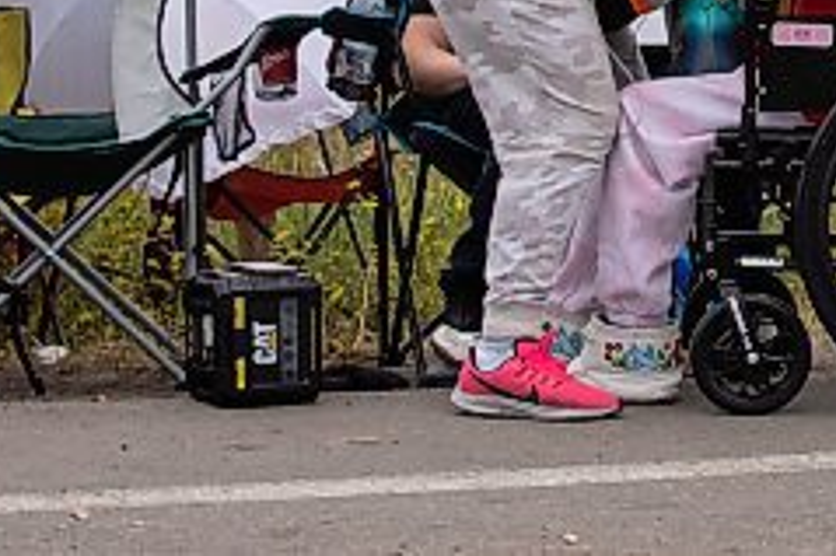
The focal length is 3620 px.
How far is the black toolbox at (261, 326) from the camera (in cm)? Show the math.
Edge pixels: (253, 261), (253, 406)
Real size ~ 29.0 cm
Apparent size = 406 - 261 = 145 px
Depth = focal length * real size / apparent size = 3620 * 29.0 / 145 = 724.0 cm
